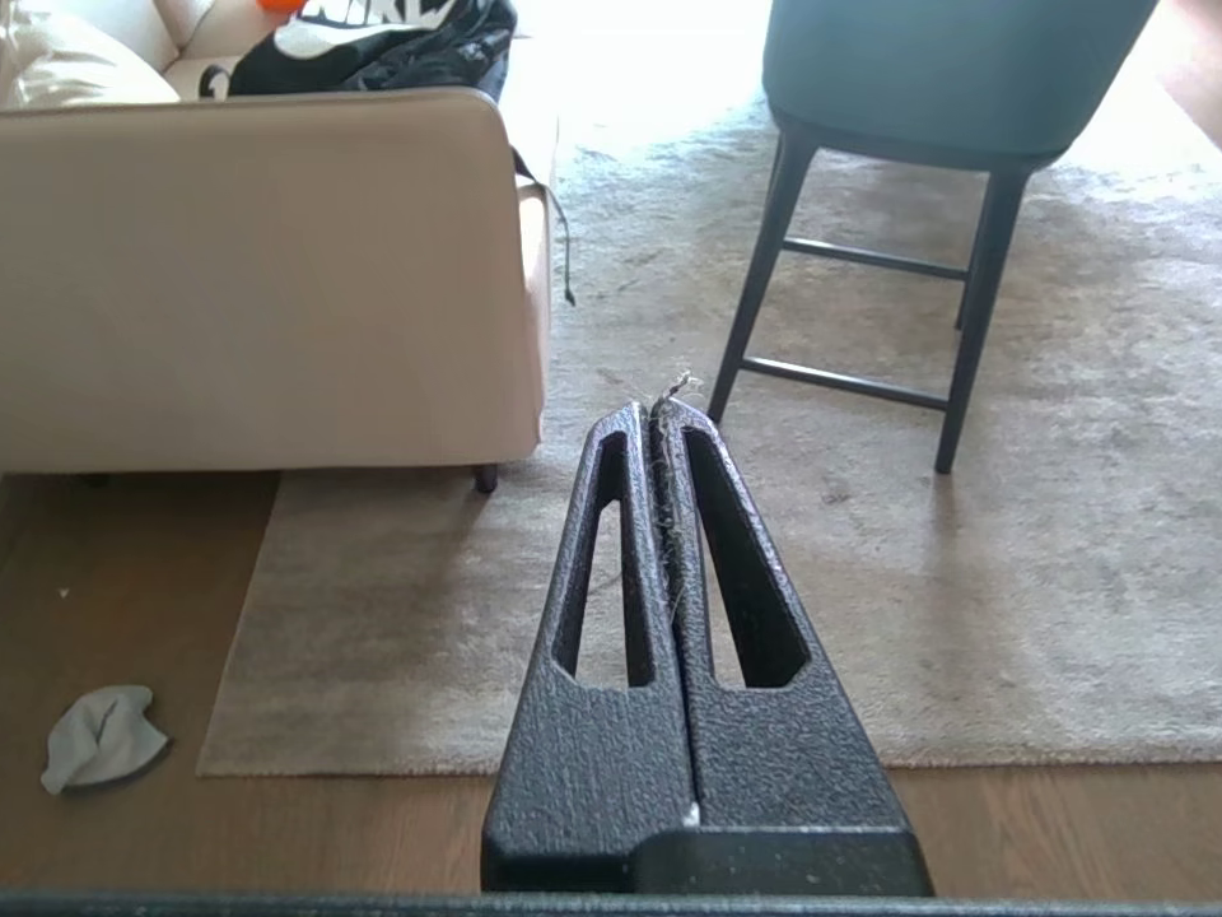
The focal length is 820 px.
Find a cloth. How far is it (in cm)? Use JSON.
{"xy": [102, 735], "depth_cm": 103.1}
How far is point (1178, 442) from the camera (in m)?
1.326
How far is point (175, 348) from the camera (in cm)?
98.7
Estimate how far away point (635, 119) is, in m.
2.036
